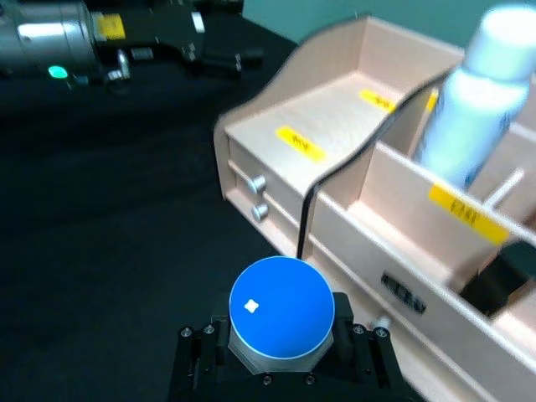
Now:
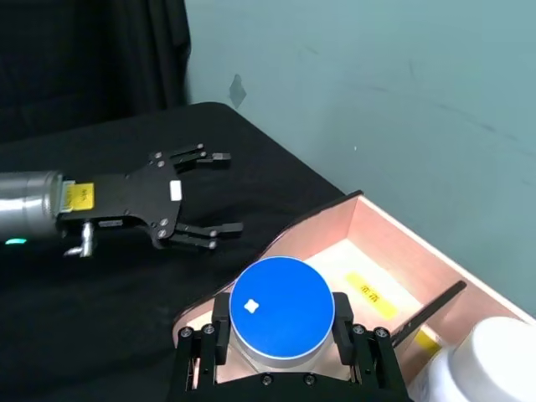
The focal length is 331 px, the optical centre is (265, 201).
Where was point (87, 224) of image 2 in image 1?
[121, 51]
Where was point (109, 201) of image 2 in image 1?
[138, 31]
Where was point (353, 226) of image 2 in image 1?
[364, 53]
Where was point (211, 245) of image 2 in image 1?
[237, 68]
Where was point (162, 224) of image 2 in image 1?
[191, 48]
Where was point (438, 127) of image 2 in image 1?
out of view
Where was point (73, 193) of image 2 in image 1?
[104, 24]
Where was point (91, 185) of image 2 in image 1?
[118, 17]
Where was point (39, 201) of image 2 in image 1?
[77, 26]
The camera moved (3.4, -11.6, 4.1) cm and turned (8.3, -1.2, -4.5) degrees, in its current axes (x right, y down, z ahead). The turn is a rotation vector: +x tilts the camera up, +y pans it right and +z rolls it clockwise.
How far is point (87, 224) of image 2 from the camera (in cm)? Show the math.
Same point in image 1: (121, 51)
Lens distortion: small
With the camera's turn undone = (121, 51) rotated by (-8.3, 1.2, 4.5) degrees = (146, 97)
Disparity in y = 97 - 224 = -127 px
Pixels from centre = 97 - 201 = -104 px
Depth = (focal length * move down - pixels from centre * move ahead) / disparity = (331 * (-11.6) - (-104) * 4.1) / (-127) = (-3839.6 - (-426.4)) / (-127) = -3413.2 / (-127) = 26.9 cm
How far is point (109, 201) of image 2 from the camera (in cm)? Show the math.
Same point in image 1: (138, 31)
Lens distortion: small
With the camera's turn undone = (138, 31) rotated by (-8.3, 1.2, 4.5) degrees = (164, 80)
Disparity in y = 80 - 201 = -121 px
Pixels from centre = 80 - 201 = -121 px
Depth = (focal length * move down - pixels from centre * move ahead) / disparity = (331 * (-11.6) - (-121) * 4.1) / (-121) = (-3839.6 - (-496.1)) / (-121) = -3343.5 / (-121) = 27.6 cm
